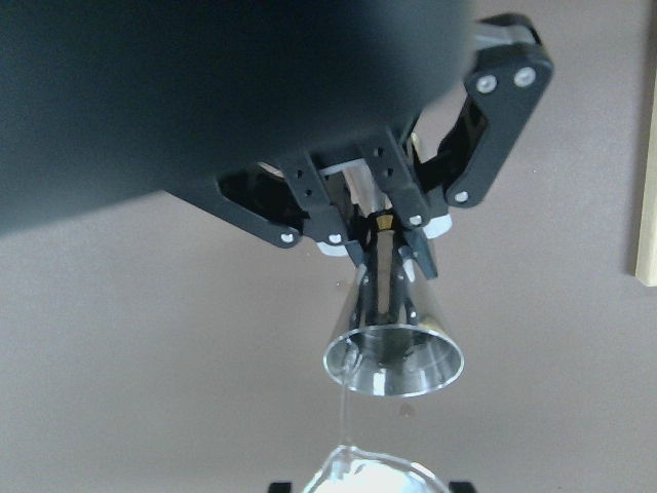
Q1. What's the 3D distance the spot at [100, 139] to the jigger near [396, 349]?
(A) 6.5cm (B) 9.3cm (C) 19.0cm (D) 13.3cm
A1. D

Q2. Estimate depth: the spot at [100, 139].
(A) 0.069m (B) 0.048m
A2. A

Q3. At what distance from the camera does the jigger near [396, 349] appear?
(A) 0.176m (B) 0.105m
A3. A

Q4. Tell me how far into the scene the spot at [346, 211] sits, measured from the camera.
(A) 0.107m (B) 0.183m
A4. B

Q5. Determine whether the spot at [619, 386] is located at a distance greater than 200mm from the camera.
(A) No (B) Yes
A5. B

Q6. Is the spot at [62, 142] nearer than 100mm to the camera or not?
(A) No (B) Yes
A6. B

